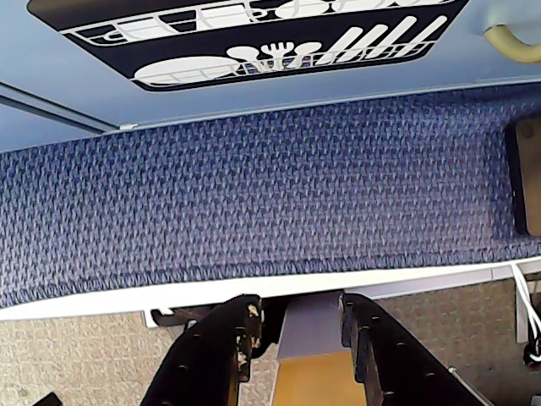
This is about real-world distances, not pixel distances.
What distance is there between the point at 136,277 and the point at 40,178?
76 mm

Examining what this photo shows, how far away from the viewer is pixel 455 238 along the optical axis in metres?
0.302

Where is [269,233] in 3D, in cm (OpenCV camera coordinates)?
(-1.1, 1.8, 30.0)

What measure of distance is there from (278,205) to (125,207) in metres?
0.083

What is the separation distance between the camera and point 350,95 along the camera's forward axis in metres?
0.284

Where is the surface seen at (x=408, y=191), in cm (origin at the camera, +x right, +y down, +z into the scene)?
(6.4, -0.4, 29.7)

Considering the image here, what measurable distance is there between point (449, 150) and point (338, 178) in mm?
61

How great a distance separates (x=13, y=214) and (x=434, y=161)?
233mm

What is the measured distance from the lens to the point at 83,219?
11.79 inches

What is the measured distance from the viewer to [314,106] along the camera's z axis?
294mm

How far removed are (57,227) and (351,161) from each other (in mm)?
166

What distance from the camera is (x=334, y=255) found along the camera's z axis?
11.91 inches

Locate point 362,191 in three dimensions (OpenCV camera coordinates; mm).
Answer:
(39, -4, 297)

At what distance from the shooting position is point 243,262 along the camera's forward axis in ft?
0.994

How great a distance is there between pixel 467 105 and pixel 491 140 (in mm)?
23

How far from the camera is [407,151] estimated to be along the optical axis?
0.294 m

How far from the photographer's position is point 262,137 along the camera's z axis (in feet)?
0.965

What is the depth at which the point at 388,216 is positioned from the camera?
0.982ft
